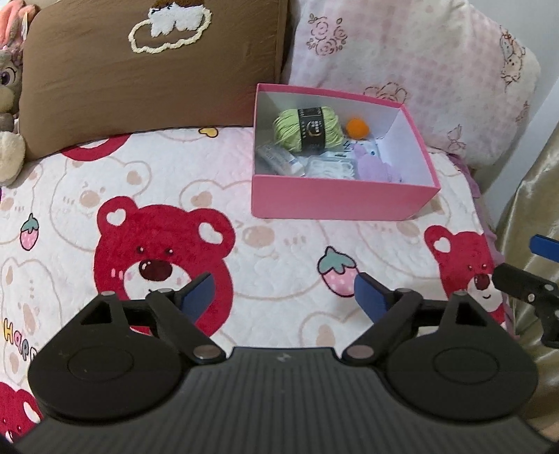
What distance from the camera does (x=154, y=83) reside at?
0.373m

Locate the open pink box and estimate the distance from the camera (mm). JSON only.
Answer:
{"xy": [335, 201], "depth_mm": 371}

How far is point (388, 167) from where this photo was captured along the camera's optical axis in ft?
1.495

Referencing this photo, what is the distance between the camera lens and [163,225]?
1.275ft

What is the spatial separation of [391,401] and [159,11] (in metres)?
0.494

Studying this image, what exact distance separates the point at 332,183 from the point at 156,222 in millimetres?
277

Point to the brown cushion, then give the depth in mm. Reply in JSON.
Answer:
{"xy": [154, 77], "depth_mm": 363}

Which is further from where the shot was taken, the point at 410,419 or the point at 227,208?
the point at 227,208

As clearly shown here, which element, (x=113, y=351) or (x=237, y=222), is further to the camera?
(x=237, y=222)

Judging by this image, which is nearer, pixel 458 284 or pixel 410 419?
pixel 410 419

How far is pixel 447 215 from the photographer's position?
0.462 m

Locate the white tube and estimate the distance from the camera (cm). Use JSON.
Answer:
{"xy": [280, 159], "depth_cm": 44.2}

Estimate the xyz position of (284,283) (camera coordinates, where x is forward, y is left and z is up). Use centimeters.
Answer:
(37.7, -0.4, -9.2)

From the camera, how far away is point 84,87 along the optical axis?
13.20 inches

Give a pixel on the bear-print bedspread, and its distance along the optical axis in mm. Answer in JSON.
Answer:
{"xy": [147, 196], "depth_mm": 406}

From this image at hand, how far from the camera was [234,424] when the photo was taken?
0.039 metres

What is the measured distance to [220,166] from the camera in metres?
0.447

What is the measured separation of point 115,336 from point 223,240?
33.7 centimetres

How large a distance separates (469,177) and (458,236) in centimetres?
17.1

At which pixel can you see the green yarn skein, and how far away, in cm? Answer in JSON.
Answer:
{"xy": [307, 127], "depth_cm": 42.1}

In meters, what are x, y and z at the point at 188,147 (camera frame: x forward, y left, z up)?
(0.456, 0.174, 0.136)

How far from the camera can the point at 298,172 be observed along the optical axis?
1.452 ft

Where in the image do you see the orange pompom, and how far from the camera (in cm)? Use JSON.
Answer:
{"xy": [355, 127], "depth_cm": 47.8}
